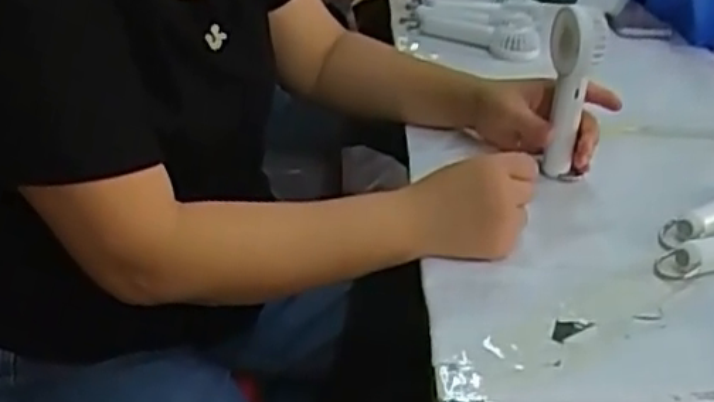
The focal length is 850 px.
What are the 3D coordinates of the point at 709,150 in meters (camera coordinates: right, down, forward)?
(0.346, -0.049, 0.830)

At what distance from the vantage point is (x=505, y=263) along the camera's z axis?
24.24 inches

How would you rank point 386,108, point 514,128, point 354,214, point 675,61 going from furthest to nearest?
point 675,61 > point 386,108 > point 514,128 > point 354,214

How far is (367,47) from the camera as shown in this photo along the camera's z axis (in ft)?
2.749

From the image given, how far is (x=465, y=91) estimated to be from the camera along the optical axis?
779 millimetres

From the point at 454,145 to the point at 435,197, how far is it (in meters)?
0.207

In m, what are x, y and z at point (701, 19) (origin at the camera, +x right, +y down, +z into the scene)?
(0.432, -0.228, 1.057)

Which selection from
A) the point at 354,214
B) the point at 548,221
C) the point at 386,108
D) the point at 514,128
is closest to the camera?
the point at 354,214

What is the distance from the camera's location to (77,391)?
26.34 inches

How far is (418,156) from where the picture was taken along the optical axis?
0.818 meters

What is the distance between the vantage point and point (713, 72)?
1010mm

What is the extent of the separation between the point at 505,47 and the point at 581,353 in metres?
0.539

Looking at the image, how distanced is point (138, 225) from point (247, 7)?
0.244 metres

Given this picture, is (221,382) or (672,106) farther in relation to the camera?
(672,106)

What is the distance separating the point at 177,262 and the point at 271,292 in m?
0.070

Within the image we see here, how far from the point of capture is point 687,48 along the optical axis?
1.061 m

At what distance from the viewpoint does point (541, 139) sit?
0.729 m

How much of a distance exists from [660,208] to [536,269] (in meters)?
0.154

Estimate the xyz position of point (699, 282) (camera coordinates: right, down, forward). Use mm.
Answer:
(247, 59, 612)

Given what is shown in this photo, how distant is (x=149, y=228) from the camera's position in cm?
54.2

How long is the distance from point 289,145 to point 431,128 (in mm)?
552

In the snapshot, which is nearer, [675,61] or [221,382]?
[221,382]
